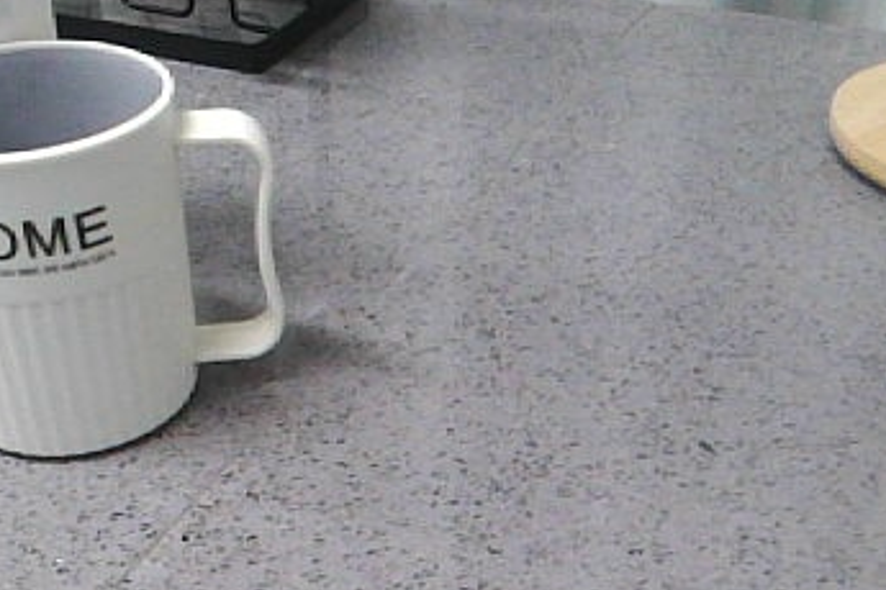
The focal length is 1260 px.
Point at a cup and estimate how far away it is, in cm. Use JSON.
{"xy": [39, 247], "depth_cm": 31.7}
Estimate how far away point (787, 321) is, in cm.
43.0
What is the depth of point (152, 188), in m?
0.329
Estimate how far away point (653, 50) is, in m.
0.624
